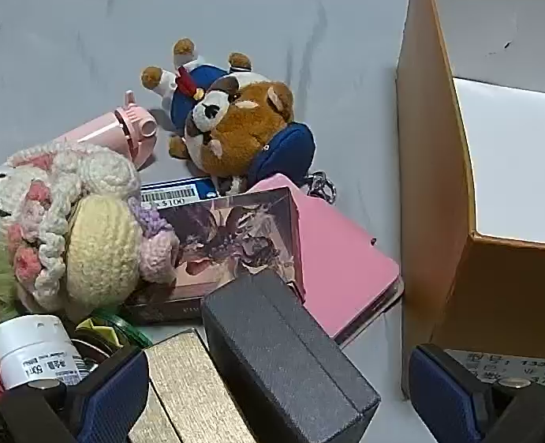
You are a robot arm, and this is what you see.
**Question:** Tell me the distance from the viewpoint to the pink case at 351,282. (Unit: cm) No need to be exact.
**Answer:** 29

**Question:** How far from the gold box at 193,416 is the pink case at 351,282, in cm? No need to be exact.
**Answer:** 11

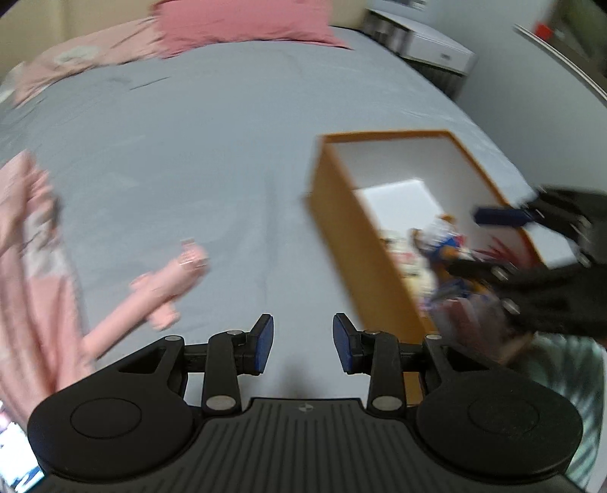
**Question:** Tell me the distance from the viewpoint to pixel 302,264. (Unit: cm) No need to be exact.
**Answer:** 31

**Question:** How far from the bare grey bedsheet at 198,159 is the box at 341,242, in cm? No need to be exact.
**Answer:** 24

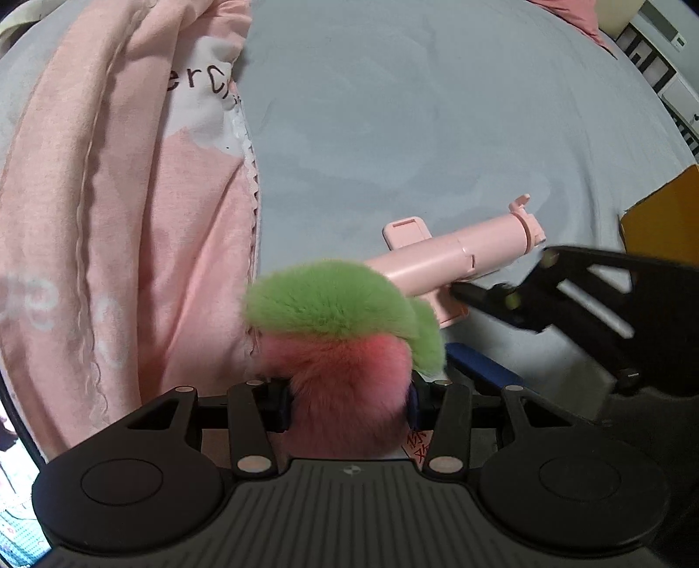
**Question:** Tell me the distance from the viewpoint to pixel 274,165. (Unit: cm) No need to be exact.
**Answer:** 20

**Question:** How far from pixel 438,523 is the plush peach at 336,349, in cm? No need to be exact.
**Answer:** 7

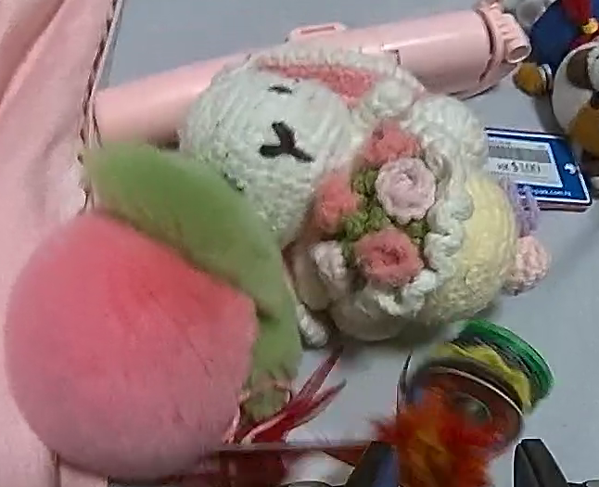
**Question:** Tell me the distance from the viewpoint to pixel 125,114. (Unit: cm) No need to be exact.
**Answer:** 23

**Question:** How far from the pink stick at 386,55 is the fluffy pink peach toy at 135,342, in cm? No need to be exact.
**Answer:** 14

